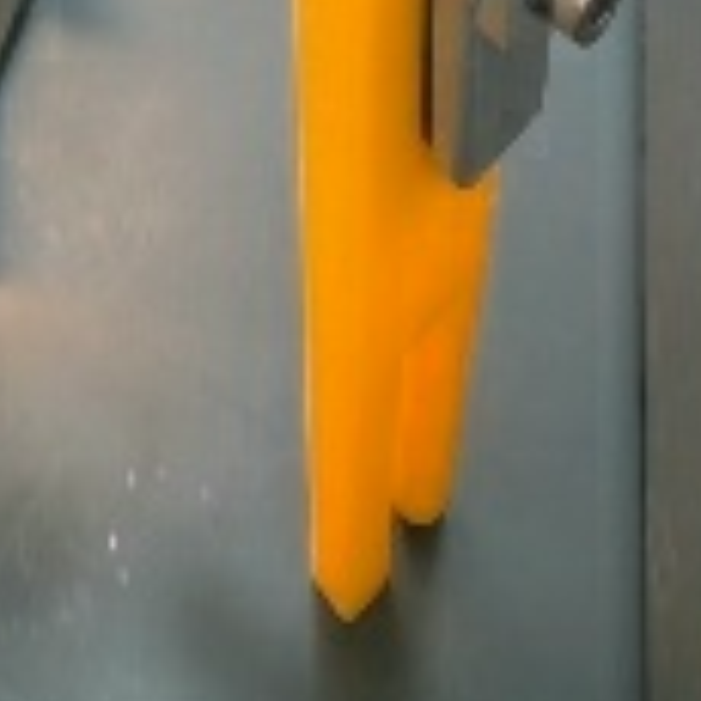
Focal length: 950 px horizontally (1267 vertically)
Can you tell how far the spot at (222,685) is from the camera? 22.9 centimetres.
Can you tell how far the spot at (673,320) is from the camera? 25.5 centimetres.
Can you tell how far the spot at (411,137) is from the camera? 14.9 centimetres.
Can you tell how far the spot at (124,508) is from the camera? 24.6 centimetres.
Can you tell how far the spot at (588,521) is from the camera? 24.8 centimetres.
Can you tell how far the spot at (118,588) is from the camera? 23.8 centimetres.
